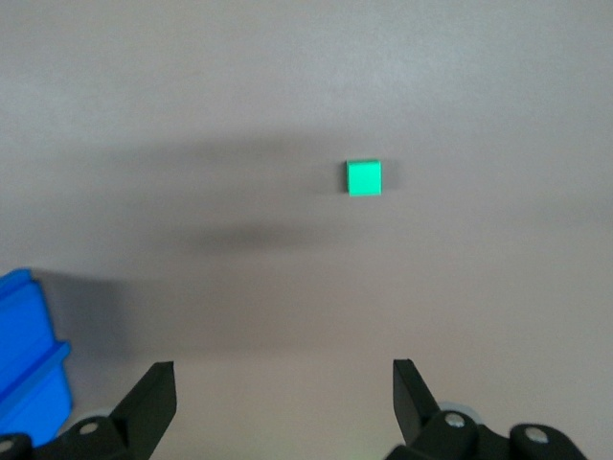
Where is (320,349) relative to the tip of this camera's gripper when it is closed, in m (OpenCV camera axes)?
(0.027, 0.104, 0.351)

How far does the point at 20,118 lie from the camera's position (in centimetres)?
42.9

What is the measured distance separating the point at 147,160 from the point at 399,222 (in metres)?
0.31

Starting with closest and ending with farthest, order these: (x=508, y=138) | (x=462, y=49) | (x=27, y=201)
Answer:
(x=462, y=49) → (x=508, y=138) → (x=27, y=201)

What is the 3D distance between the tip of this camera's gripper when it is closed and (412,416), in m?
0.06

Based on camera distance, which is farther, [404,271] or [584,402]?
[584,402]

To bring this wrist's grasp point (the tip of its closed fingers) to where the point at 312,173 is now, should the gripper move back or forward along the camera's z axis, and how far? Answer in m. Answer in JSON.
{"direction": "forward", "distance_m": 0.272}

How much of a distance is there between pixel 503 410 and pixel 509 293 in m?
0.19

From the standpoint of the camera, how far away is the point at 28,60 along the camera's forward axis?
1.340 ft

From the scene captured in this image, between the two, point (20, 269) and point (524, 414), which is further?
point (524, 414)

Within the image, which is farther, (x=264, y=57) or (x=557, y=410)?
(x=557, y=410)

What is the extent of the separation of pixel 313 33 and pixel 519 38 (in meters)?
0.21

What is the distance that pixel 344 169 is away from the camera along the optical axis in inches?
17.03

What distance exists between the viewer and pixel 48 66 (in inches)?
16.11

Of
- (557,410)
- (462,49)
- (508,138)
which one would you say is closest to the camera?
(462,49)

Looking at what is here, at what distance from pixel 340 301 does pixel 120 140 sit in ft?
1.10

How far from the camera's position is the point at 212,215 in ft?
1.50

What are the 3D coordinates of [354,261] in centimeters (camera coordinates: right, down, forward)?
(5.8, 3.7, 46.9)

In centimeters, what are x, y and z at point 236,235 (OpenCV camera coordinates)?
(-9.1, 0.5, 46.5)

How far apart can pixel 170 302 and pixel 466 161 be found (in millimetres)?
416

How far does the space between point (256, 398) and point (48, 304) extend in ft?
1.06

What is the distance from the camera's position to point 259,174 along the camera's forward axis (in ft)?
1.44

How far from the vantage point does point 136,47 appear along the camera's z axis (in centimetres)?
39.9

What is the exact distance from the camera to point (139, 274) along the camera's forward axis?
19.27 inches

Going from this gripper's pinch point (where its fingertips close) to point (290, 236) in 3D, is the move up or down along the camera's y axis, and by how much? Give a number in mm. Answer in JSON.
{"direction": "up", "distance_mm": 54}

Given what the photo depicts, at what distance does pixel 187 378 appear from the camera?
1.778ft

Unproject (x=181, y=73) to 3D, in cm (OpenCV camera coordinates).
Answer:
(-14.0, -17.4, 40.5)
